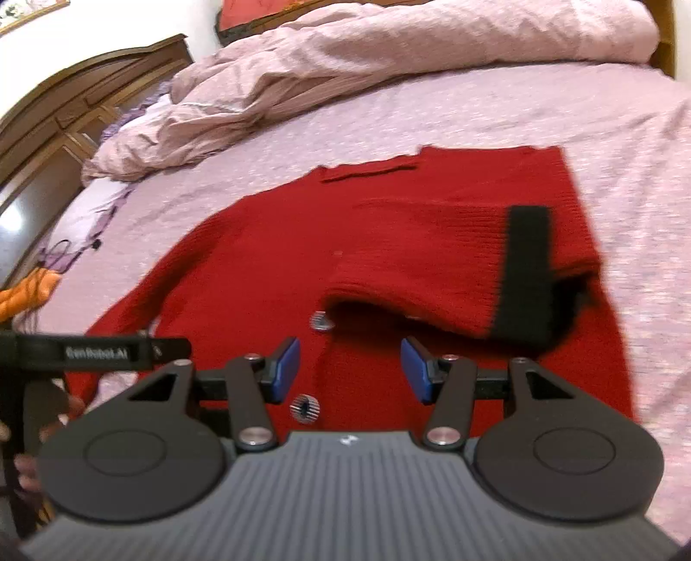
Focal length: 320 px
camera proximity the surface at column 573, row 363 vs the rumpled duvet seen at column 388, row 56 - the surface at column 573, row 363
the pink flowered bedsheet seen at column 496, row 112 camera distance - 410 millimeters
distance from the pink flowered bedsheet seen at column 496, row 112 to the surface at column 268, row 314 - 423 millimeters
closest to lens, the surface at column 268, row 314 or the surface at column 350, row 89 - the surface at column 268, row 314
